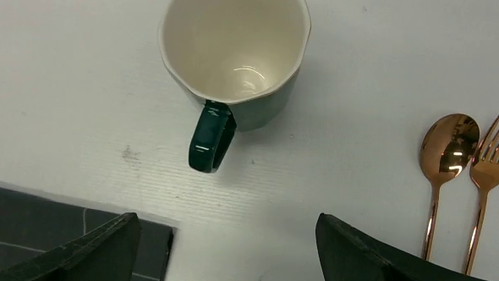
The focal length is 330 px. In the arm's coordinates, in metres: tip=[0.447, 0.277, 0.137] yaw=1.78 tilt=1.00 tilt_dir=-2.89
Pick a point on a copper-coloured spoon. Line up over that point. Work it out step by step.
Copper-coloured spoon: pixel (446, 154)
Spot straight below the gripper: (240, 221)
Offset right in the picture ≈ 0.157 m
Offset up in the picture ≈ 0.047 m
Picture right, in the arm's axes = (cos(yaw), sin(yaw)) = (cos(1.78), sin(1.78)) = (-0.208, 0.978)
Picture up, in the arm's axes = (-sin(yaw), cos(yaw)) = (-0.978, -0.208)
Move = offset right × picture right + offset up × picture up = 0.157 × (-0.208, 0.978) + 0.047 × (-0.978, -0.208) = (-0.079, 0.144) m
New position = tip + move = (0.447, 0.277) + (-0.079, 0.144) = (0.368, 0.421) m
Length of the move = √((-0.079)² + 0.144²) = 0.164 m
Lined up already (within 0.02 m)? 0.164 ≥ 0.02, so no
